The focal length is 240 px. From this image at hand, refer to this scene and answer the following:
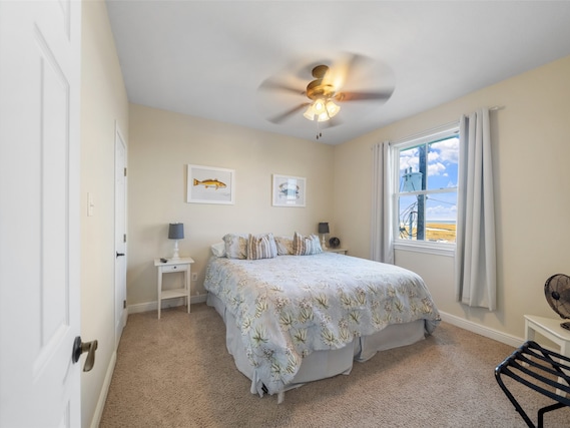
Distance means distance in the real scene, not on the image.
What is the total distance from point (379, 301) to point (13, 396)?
2295 millimetres

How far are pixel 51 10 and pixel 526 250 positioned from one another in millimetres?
3607

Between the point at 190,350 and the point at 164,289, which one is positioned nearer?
the point at 190,350

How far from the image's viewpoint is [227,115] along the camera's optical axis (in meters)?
3.38

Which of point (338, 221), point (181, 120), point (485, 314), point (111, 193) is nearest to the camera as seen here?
point (111, 193)

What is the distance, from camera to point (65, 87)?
0.61 m

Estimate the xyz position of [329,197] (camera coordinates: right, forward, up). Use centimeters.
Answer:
(85, 475, 32)

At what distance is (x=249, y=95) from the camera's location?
2.83 meters

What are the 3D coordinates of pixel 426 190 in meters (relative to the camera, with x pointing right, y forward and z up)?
(1.93, 3.39, 0.32)

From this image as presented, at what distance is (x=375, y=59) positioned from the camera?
2.18m

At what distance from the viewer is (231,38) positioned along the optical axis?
193 centimetres

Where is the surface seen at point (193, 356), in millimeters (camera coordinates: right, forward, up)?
(-840, 2093, -1296)

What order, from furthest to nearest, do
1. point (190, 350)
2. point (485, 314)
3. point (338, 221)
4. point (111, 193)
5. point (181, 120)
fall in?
point (338, 221), point (181, 120), point (485, 314), point (190, 350), point (111, 193)

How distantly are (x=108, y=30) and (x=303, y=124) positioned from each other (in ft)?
8.40

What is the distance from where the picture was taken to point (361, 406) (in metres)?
1.65

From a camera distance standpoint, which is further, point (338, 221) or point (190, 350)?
point (338, 221)

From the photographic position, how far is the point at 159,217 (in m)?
3.16

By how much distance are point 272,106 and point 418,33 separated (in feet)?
5.27

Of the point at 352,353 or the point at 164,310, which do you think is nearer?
the point at 352,353

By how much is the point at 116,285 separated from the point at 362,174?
381 centimetres

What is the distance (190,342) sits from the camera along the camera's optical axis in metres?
2.31

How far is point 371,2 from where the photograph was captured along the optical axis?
1.65 meters

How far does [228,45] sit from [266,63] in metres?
0.39
